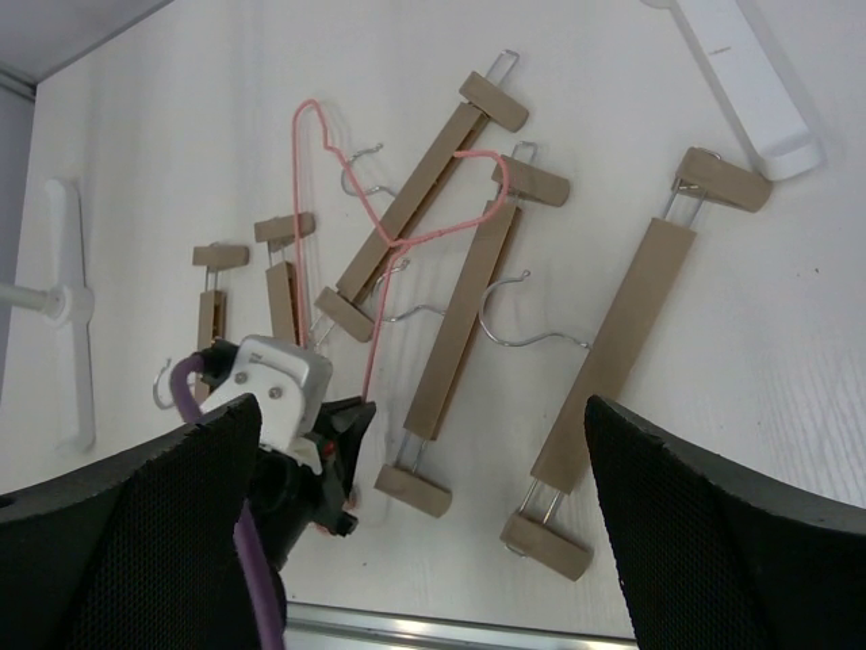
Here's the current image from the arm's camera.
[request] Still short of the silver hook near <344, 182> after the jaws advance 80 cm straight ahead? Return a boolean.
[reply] false
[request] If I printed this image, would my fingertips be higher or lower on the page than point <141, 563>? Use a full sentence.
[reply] The fingertips are higher in the image.
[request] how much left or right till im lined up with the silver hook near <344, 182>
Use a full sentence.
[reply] The horizontal offset in the image from the tool tip to the silver hook near <344, 182> is 3.1 in left.
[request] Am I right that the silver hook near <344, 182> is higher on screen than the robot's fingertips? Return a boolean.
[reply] True.
